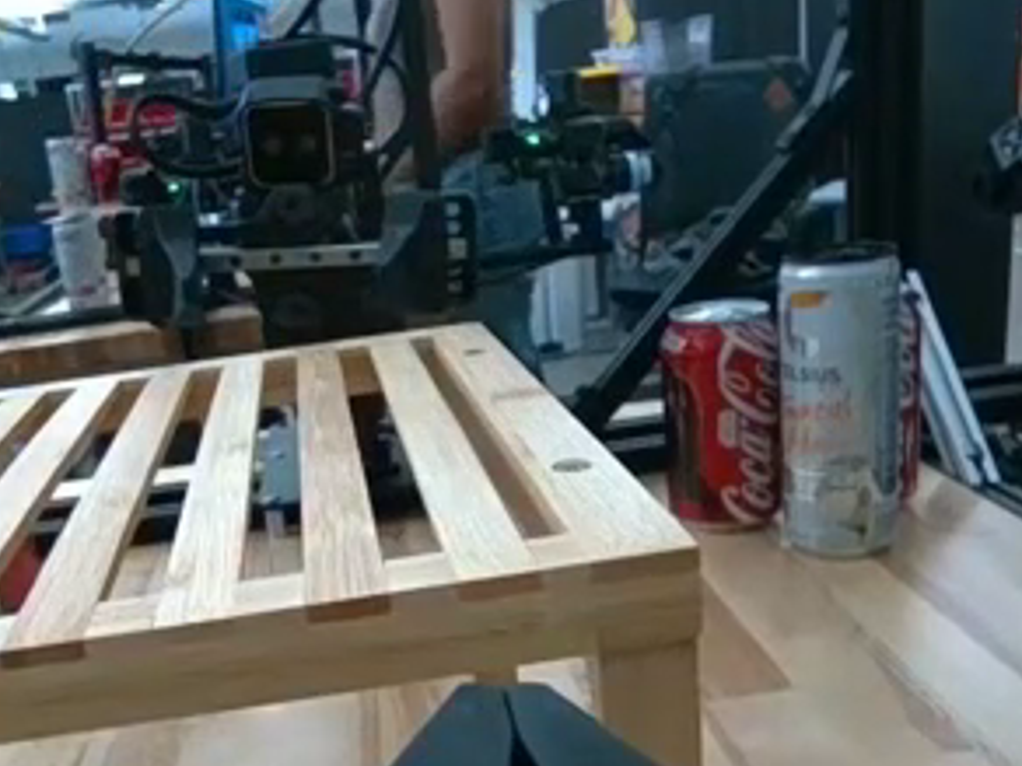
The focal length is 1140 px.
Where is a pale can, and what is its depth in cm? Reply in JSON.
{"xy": [845, 320], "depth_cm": 55.9}
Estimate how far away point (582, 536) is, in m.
0.216
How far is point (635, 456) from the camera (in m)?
0.770
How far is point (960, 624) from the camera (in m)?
0.519
